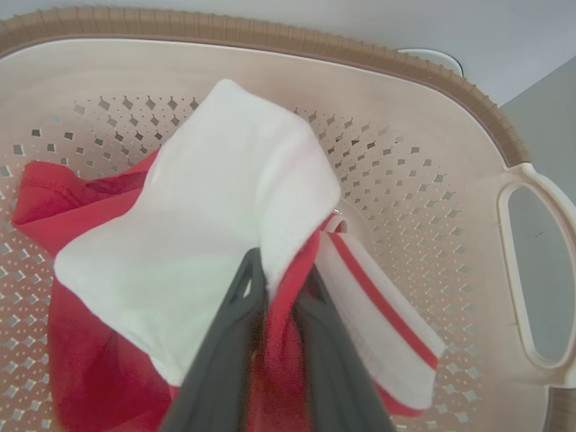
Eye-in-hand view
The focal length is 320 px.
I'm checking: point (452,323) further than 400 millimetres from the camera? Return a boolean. false
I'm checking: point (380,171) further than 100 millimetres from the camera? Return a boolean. true
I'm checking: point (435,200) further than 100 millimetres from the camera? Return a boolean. true
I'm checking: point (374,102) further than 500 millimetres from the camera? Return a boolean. false
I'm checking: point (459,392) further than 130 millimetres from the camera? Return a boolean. true
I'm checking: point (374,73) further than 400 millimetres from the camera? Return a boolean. false
